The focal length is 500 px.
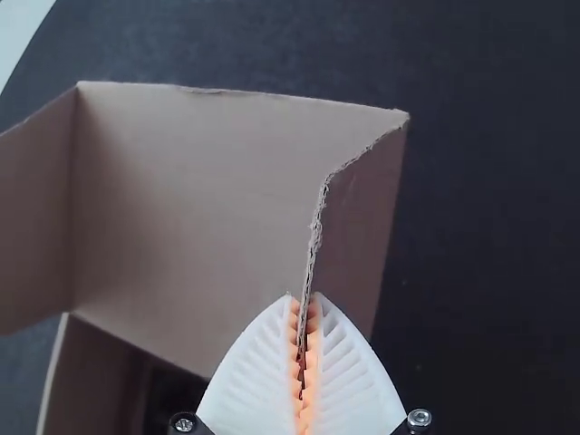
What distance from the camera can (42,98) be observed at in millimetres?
458

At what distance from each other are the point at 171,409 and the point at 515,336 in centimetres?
21.6

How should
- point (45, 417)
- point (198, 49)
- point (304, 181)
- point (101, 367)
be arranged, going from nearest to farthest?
1. point (304, 181)
2. point (45, 417)
3. point (101, 367)
4. point (198, 49)

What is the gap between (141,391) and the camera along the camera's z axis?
0.995 feet

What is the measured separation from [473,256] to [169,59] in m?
0.303

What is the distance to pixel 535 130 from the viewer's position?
0.291m

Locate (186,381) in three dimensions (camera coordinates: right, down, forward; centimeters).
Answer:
(-6.9, 9.7, 29.4)

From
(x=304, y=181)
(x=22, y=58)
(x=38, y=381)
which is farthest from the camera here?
(x=22, y=58)

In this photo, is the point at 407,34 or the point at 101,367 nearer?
the point at 101,367

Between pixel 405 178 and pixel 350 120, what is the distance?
139 millimetres

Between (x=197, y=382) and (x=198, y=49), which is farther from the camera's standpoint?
(x=198, y=49)

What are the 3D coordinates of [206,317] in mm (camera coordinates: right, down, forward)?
(-38, 38, 205)

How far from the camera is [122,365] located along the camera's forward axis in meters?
0.294

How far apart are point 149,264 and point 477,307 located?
182 millimetres

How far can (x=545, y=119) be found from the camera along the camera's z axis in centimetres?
29.1

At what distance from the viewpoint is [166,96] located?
0.211 m

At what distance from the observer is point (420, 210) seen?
0.300 meters

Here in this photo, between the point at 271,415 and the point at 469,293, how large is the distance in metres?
0.201

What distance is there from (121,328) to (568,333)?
0.247m

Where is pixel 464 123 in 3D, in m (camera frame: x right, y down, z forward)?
(0.111, -0.069, 0.308)

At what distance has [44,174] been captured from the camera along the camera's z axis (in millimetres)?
219

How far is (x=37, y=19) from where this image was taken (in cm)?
50.8

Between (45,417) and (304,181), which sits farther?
(45,417)
